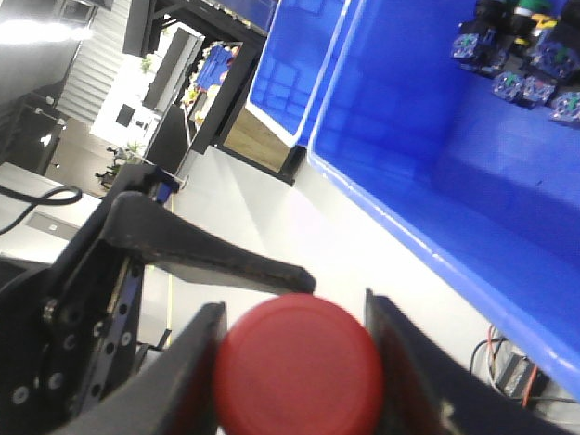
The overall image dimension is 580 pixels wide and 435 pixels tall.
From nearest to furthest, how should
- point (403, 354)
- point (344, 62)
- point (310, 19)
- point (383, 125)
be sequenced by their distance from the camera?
point (403, 354)
point (344, 62)
point (383, 125)
point (310, 19)

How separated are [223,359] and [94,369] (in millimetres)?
97

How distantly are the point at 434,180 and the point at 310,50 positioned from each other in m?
0.51

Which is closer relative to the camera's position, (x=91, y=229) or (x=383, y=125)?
(x=91, y=229)

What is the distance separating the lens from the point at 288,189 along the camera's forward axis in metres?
2.96

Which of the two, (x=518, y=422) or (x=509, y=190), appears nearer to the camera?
(x=518, y=422)

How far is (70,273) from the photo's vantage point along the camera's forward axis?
173 mm

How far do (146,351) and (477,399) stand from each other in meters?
0.25

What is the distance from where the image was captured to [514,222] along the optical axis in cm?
42.7

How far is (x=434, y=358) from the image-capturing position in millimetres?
84

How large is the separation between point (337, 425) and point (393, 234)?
0.23 m

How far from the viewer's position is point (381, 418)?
10.0 centimetres

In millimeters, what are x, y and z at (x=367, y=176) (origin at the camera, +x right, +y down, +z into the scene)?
(79, -41, 462)

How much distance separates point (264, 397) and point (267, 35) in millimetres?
964

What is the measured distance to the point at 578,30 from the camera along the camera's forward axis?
356 mm

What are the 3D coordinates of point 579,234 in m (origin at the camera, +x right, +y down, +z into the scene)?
(0.229, 0.013, 0.366)

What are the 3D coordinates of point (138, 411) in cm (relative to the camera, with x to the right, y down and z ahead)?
(-2.3, 2.9, 7.0)

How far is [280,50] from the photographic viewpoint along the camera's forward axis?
0.93 meters

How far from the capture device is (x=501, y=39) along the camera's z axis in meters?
0.46

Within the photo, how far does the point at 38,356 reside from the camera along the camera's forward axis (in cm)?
16.2

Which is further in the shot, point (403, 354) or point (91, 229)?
point (91, 229)

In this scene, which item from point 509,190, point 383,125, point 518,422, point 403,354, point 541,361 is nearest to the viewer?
point 518,422

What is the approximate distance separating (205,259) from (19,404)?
77mm
